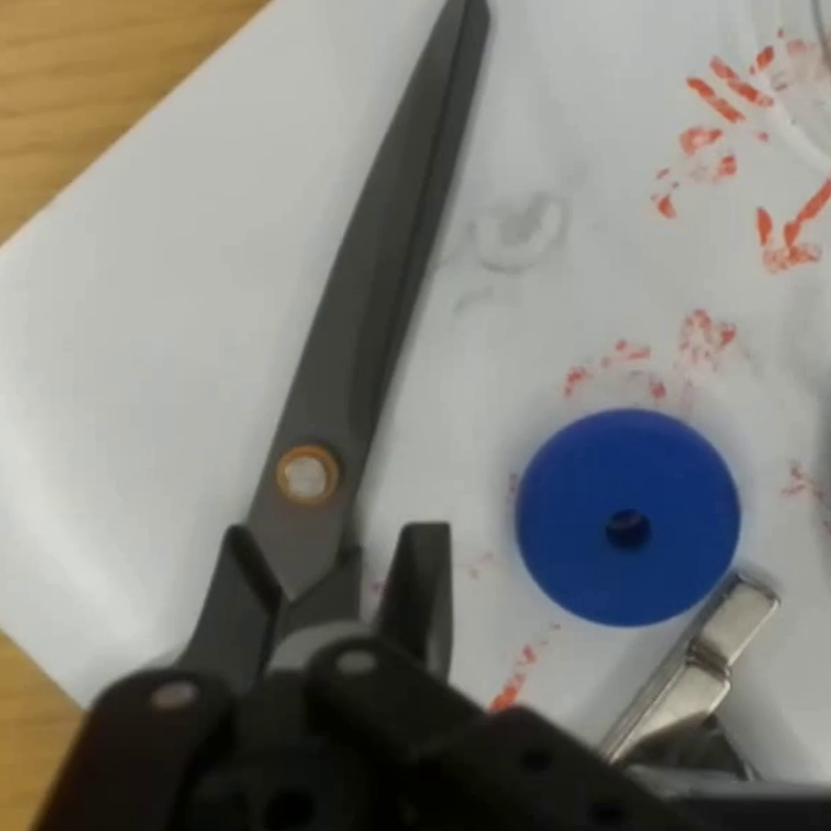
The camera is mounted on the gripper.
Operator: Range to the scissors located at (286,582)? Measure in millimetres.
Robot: 175 mm.
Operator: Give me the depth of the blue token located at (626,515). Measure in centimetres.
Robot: 17.4 cm.
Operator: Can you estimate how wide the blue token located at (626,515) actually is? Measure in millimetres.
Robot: 37 mm.
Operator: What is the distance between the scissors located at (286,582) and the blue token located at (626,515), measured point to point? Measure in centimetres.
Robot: 5.9 cm.
